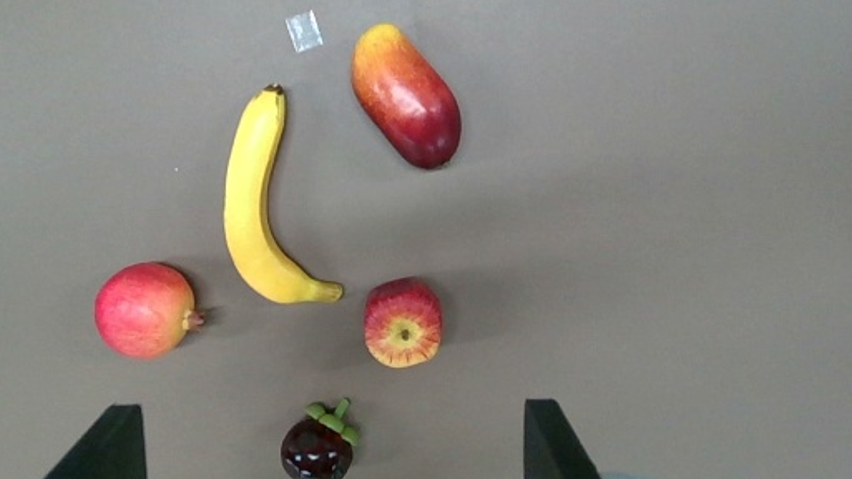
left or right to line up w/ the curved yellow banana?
Left, judging by the image.

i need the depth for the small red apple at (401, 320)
That's 0.506 m.

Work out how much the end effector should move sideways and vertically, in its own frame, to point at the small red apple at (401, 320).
Move the gripper 0.027 m to the right and 0.082 m down.

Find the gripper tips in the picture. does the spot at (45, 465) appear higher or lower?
In the picture, the spot at (45, 465) appears lower than the gripper tips.

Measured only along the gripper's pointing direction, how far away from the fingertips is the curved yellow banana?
0.367 m along the approach axis.

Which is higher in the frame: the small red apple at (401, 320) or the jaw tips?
In the frame, the small red apple at (401, 320) appears higher than the jaw tips.

